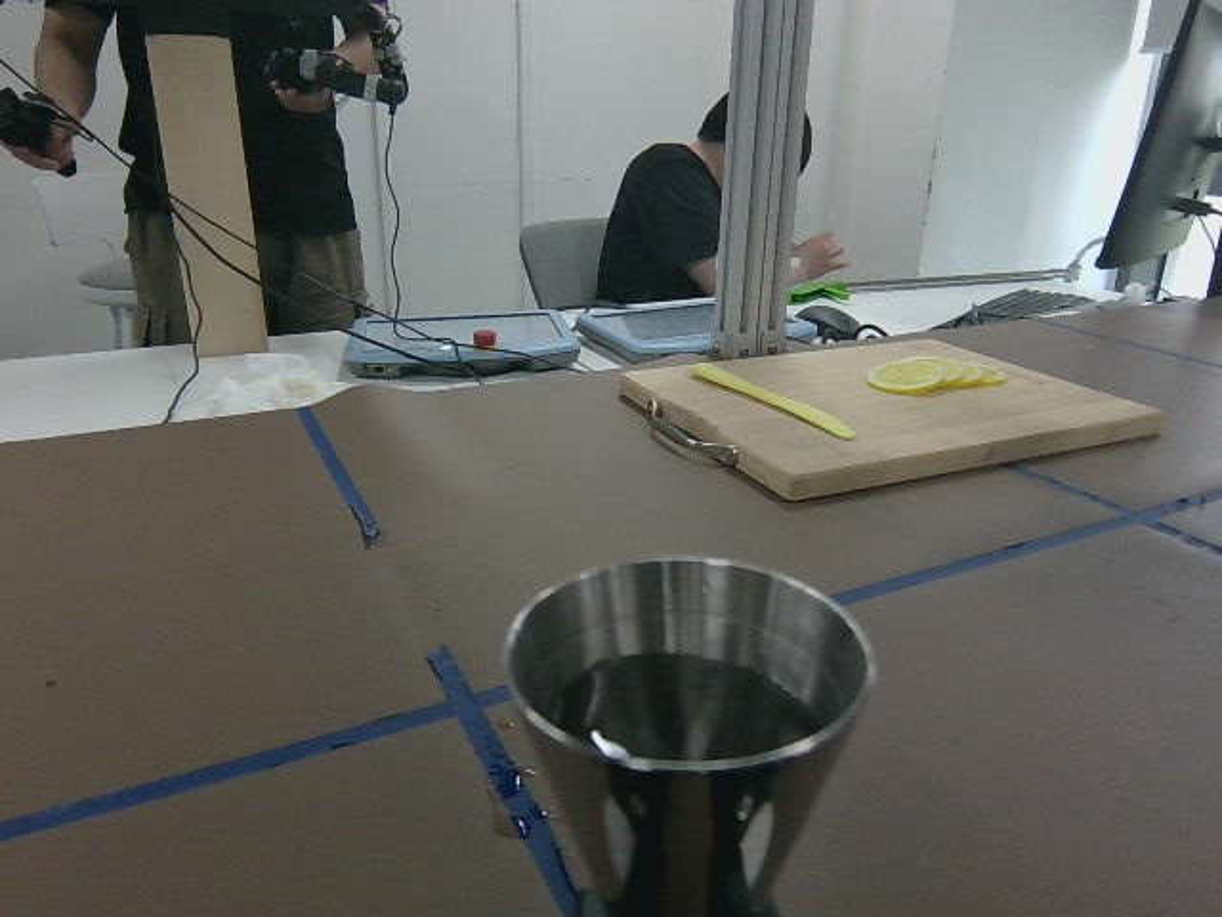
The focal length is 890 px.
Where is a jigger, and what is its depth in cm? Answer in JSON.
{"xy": [686, 734], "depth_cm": 20.3}
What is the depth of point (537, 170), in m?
2.651
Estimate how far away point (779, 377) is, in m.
0.707
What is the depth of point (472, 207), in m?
2.607
